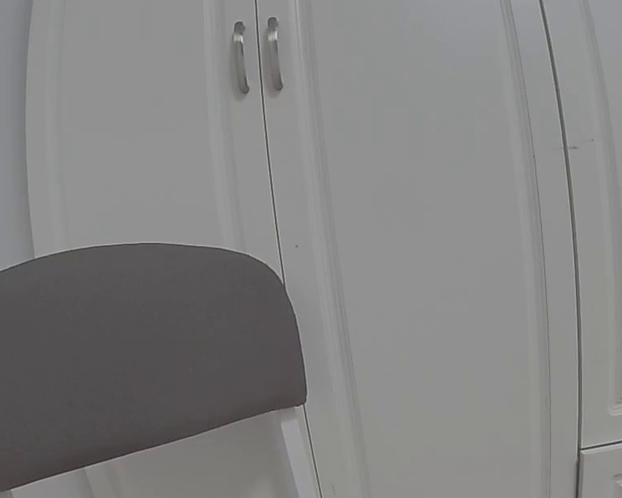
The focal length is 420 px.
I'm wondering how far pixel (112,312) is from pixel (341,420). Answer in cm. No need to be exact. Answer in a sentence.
The vector from pixel (341,420) to pixel (112,312) has a length of 33 cm.

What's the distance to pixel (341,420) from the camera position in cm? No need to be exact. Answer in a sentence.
Along the camera's viewing axis, pixel (341,420) is 55 cm out.

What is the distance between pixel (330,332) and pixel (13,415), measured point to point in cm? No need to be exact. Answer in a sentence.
Taking depth into account, pixel (330,332) and pixel (13,415) are 38 cm apart.

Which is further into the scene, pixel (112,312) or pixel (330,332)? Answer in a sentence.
Between pixel (112,312) and pixel (330,332), the greater distance from the camera belongs to pixel (330,332).

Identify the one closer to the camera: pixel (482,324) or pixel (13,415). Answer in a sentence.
In the comparison between pixel (482,324) and pixel (13,415), the closer to the camera is pixel (13,415).

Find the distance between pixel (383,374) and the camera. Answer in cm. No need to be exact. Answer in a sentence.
The camera depth at pixel (383,374) is 54 cm.

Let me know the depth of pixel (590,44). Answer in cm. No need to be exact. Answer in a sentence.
Seen from the camera, pixel (590,44) lies at a depth of 52 cm.

